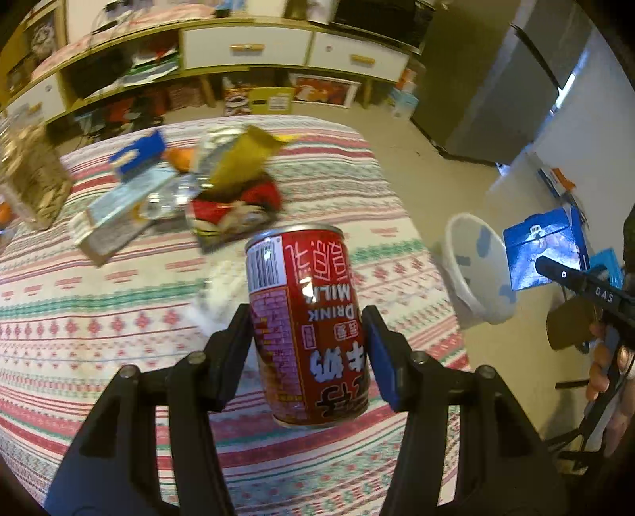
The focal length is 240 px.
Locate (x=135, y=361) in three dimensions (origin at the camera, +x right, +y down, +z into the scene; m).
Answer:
(-0.140, 0.091, 0.149)

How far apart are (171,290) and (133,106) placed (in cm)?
92.5

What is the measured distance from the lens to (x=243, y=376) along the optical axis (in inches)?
6.53

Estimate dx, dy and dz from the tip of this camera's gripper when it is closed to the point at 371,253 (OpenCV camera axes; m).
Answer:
(0.066, -0.031, 0.113)

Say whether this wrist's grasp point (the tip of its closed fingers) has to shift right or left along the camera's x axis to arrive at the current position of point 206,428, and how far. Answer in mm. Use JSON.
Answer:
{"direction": "left", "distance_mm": 26}

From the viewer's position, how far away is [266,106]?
0.84 meters

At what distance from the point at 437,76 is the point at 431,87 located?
0.257 ft

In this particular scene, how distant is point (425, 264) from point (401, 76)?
3.932ft

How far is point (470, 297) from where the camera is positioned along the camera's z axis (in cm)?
25.2

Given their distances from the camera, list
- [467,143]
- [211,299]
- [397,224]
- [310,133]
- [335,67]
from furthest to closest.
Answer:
1. [467,143]
2. [335,67]
3. [310,133]
4. [397,224]
5. [211,299]

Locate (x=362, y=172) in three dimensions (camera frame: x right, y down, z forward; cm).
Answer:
(7.5, -10.6, 31.7)

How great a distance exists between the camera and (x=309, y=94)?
95.6 cm

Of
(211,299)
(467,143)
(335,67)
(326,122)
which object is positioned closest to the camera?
(211,299)

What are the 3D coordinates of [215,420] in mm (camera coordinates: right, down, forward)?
(-69, 130, 142)

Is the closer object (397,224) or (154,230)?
(154,230)

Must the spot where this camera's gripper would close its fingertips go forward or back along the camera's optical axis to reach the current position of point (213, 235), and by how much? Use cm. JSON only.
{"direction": "forward", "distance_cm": 5.6}

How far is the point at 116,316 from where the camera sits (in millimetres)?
160

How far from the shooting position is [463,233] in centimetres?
37.1

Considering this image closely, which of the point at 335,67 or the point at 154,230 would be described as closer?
the point at 154,230

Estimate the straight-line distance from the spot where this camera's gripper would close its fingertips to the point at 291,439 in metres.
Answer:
0.11

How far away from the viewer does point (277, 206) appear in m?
0.21

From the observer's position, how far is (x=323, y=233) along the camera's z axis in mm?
99

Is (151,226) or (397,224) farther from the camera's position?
(397,224)

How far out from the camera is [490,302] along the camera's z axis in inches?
13.53

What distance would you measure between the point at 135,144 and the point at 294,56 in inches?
34.54

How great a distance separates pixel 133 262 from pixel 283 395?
191 mm

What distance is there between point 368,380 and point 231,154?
0.15 metres
